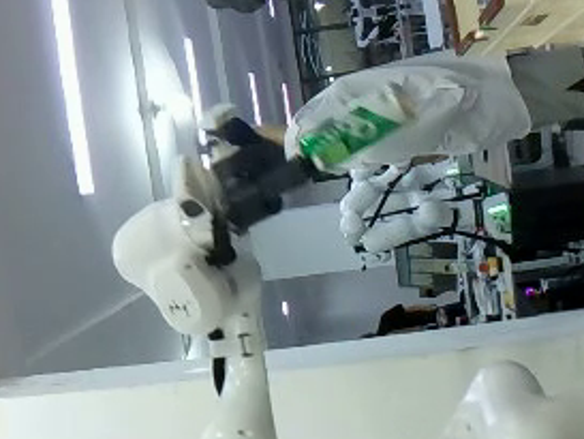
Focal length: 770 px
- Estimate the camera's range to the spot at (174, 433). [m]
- 1.98m
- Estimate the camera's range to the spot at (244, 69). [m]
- 6.16m
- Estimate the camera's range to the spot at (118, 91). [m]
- 3.74m
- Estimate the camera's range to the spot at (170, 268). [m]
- 0.92m
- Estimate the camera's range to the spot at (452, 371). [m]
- 1.88m
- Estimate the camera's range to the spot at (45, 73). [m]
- 2.98m
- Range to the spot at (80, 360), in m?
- 2.87m
